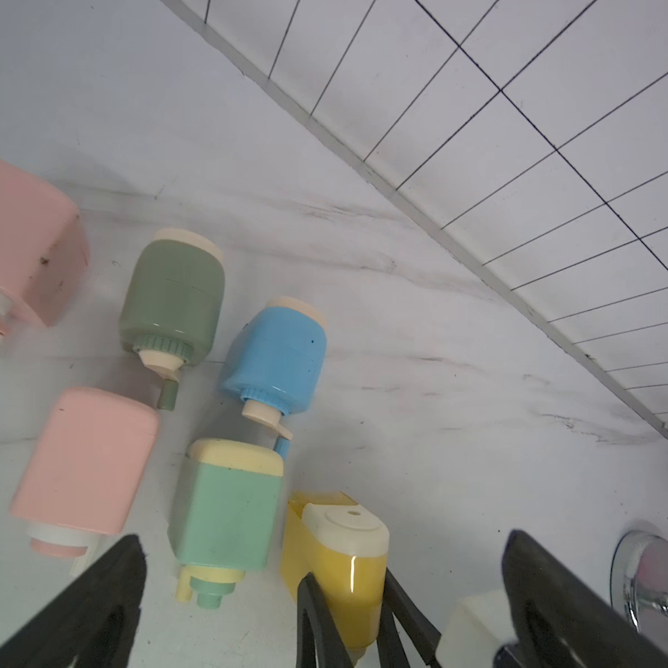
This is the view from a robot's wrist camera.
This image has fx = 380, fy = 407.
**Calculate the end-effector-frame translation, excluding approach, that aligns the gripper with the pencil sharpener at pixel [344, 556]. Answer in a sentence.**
The sideways and vertical offset from the gripper's axis to the pencil sharpener at pixel [344, 556] is 0.020 m to the right and 0.116 m down.

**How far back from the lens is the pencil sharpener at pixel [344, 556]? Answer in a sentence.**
From the lens, the pencil sharpener at pixel [344, 556] is about 0.216 m away.

